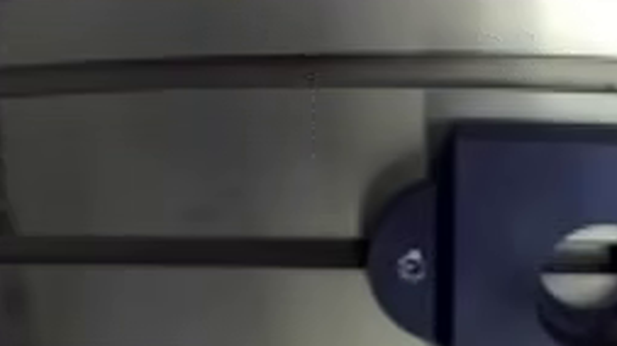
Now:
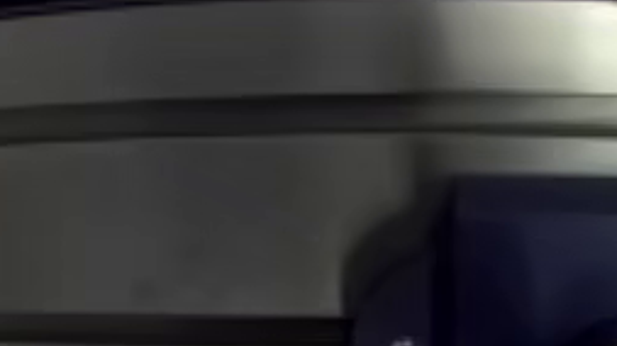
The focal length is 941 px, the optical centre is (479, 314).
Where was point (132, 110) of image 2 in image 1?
[191, 66]
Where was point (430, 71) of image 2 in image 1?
[435, 37]
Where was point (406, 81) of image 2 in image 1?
[415, 45]
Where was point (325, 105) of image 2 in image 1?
[350, 64]
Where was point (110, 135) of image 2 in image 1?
[172, 86]
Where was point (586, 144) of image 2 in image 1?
[562, 97]
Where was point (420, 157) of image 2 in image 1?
[427, 106]
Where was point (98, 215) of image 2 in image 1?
[159, 152]
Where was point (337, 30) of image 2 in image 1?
[363, 2]
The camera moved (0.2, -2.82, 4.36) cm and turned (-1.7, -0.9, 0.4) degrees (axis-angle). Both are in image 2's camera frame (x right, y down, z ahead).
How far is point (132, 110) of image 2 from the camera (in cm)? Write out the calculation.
Match in image 1: (191, 66)
Lens distortion: too large to triangulate
Depth by eye ≈ 19.0 cm
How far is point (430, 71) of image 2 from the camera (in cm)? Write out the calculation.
Match in image 1: (435, 37)
Lens distortion: too large to triangulate
Depth by eye ≈ 18.2 cm
